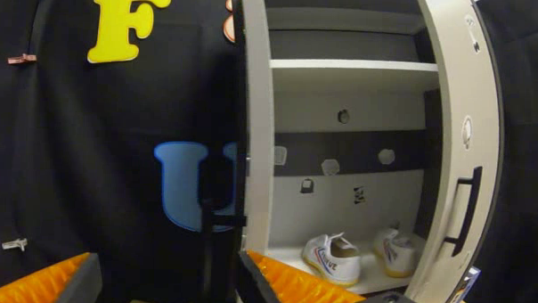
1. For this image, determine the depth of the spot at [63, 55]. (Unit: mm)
732 mm.
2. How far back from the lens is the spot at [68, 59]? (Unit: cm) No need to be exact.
74 cm.
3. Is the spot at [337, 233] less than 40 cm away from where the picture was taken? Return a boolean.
False
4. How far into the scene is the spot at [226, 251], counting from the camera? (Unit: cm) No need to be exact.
88 cm.
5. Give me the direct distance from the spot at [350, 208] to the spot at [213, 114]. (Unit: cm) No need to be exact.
51 cm.
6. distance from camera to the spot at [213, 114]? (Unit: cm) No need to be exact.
84 cm.
